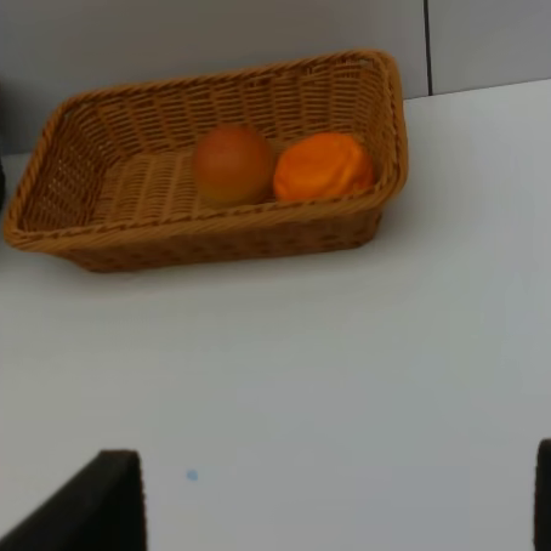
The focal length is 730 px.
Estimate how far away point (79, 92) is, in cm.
65.9
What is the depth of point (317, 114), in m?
0.64
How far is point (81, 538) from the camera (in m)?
0.09
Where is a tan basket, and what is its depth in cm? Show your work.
Position in the image: (206, 236)
Endpoints: (16, 192), (406, 143)
Size in pixels = √((406 - 16)² + (192 - 143)²) = 393 px
Real size ≈ 28.7 cm
Depth = focal length × real size / size in pixels = 730 × 28.7 / 393 = 53.3 cm
